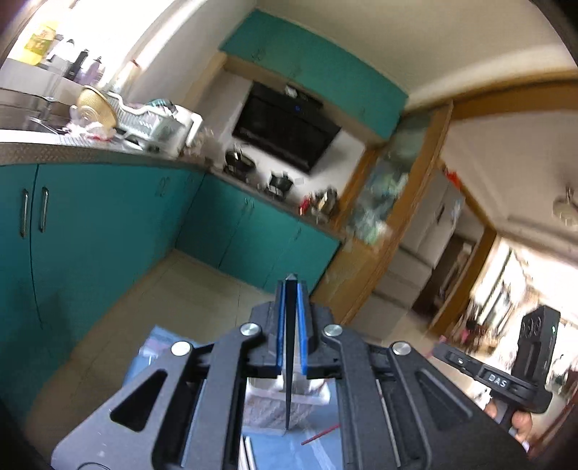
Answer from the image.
Query: What's the depth of the point at (250, 297) in this frame?
a) 175 cm b) 46 cm c) 23 cm d) 89 cm
Result: a
Query: Is it the point at (397, 131) or the point at (179, 93) that's closer to the camera?
a) the point at (397, 131) b) the point at (179, 93)
Result: b
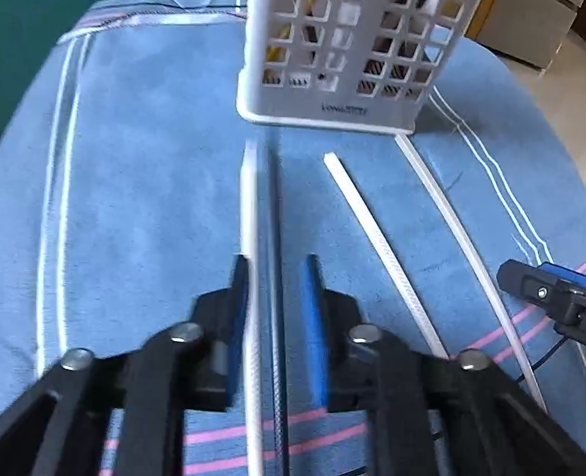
Query: What's the depth of the blue cloth at (157, 184) in this frame?
a) 62 cm b) 11 cm c) 19 cm d) 35 cm
Result: c
Query: Is it the black chopstick at (277, 271) or the point at (568, 169) that's closer to the camera?
a) the black chopstick at (277, 271) b) the point at (568, 169)
Result: a
